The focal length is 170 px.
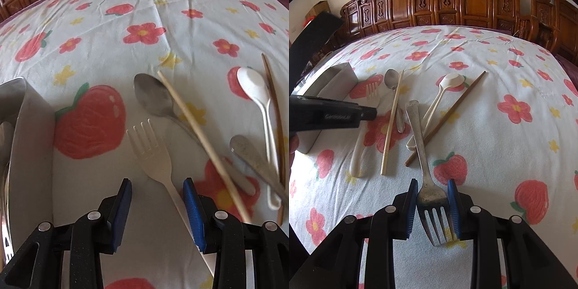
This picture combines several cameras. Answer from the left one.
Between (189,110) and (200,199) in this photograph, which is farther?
(189,110)

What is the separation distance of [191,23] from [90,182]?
0.24m

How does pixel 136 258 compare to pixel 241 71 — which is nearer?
pixel 136 258

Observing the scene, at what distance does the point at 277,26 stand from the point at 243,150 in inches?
11.68

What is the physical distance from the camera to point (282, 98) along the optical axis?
0.466 ft

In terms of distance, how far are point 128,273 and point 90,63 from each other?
217 mm

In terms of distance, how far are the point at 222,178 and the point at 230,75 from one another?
4.41 inches

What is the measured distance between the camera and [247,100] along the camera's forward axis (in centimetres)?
14.5

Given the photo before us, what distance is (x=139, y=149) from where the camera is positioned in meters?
0.14

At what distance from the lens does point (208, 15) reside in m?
0.20

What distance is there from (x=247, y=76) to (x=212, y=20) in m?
0.13

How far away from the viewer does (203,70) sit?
0.527 feet

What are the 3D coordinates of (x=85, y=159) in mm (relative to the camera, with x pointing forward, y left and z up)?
(141, 52, -13)

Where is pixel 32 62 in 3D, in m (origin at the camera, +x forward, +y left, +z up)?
(0.200, 0.177, 0.125)

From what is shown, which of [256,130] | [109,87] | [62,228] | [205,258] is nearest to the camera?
[62,228]

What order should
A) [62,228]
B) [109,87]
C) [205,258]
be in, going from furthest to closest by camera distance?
[109,87]
[205,258]
[62,228]

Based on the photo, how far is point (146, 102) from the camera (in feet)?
0.49

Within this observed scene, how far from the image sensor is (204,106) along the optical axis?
0.481ft

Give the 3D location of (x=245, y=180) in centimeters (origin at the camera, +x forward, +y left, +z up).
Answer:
(12.1, -8.3, -3.1)

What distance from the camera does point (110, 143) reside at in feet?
0.47

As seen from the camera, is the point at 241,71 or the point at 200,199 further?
the point at 241,71

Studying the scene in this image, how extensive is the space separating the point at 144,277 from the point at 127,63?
0.21 meters

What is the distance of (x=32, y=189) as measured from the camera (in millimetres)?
108
